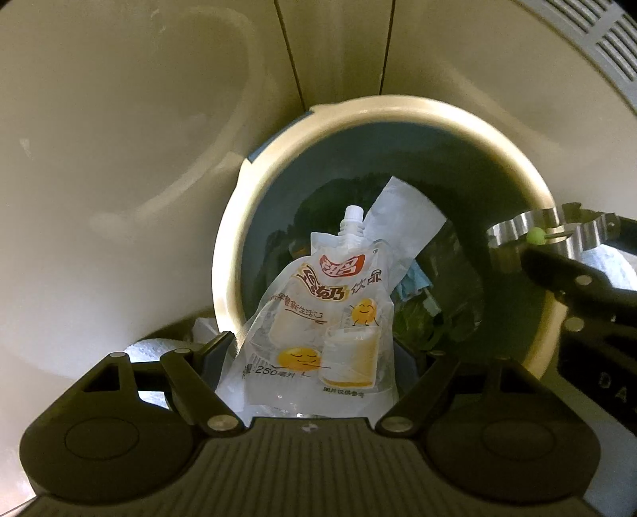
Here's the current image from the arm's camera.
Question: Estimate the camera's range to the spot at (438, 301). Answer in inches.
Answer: It's 13.8 inches away.

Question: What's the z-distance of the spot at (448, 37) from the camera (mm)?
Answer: 153 millimeters, roughly.

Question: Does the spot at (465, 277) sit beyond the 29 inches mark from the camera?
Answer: No.

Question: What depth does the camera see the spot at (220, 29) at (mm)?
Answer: 114 millimeters or so.

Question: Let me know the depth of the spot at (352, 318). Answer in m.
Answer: The camera is 0.138 meters from the spot at (352, 318).

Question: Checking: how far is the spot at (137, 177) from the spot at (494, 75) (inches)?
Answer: Straight line: 10.0 inches.

